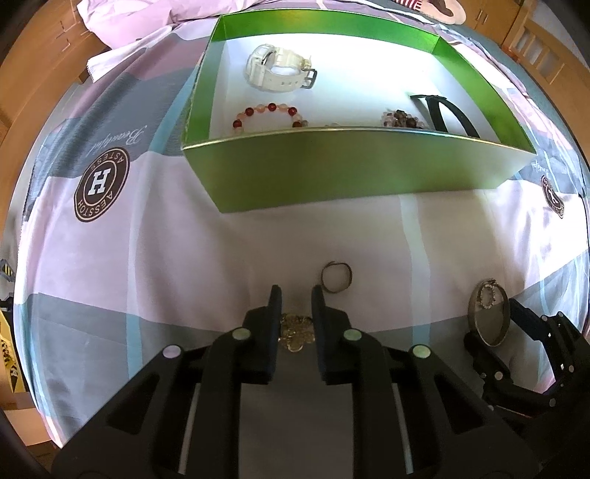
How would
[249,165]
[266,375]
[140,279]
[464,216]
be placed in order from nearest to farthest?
[266,375] → [249,165] → [140,279] → [464,216]

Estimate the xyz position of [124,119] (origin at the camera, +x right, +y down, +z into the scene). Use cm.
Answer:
(-19.7, -13.4, 18.2)

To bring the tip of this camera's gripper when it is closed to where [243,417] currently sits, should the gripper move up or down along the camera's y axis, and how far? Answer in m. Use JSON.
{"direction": "down", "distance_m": 0.083}

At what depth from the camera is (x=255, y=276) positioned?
0.454ft

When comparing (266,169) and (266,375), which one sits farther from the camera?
(266,169)

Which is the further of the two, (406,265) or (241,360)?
(406,265)

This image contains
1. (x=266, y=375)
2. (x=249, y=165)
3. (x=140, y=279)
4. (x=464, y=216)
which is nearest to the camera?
(x=266, y=375)

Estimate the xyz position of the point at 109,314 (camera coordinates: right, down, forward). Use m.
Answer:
(-0.141, 0.061, 0.122)

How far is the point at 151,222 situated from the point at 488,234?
28.7 cm

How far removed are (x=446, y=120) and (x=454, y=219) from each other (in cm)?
13.2

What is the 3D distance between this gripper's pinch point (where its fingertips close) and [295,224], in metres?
0.05

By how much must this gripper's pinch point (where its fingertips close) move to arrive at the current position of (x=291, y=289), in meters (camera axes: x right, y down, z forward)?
(-0.002, -0.001, 0.006)

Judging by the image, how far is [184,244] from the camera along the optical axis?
0.14 metres

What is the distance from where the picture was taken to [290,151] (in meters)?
0.10

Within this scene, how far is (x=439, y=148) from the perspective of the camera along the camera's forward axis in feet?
0.34

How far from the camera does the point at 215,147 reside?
8.6cm

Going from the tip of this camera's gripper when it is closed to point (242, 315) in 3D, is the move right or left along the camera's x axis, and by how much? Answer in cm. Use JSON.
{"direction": "left", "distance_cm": 3.1}

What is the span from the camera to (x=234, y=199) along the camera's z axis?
0.13 metres

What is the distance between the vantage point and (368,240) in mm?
148

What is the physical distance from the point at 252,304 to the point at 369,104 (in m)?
0.21

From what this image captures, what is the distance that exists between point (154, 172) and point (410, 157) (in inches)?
7.39

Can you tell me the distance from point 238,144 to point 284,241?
0.244ft

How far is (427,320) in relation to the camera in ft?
0.43

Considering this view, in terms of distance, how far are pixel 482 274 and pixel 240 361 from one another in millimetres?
195

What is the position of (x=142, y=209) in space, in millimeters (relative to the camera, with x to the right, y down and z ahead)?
(-118, -19, 147)

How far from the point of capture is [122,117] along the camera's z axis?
18.3 cm

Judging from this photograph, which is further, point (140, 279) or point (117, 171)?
point (117, 171)
